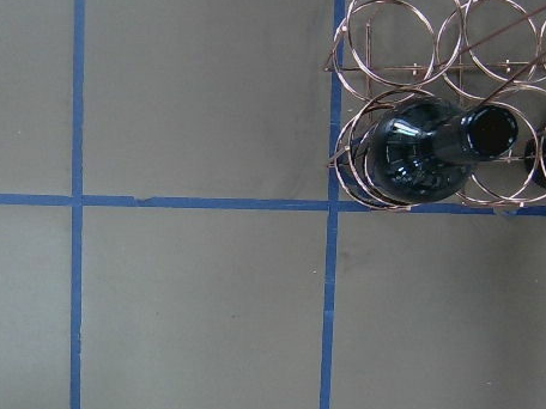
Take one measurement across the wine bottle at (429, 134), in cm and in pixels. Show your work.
Actual span ≈ 6.6 cm
Edge pixels: (402, 102), (466, 178)
Span in pixels = √((466 - 402)² + (178 - 102)²) = 99 px
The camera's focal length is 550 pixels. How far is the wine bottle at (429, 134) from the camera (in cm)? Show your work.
Distance from the camera = focal length × actual span / span in pixels = 550 × 6.6 / 99 = 36.7 cm
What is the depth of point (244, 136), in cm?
52.3
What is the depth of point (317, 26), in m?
0.516
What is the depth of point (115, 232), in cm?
53.0
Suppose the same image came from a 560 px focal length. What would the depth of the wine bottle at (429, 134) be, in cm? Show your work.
Distance from the camera = focal length × actual span / span in pixels = 560 × 6.6 / 99 = 37.3 cm
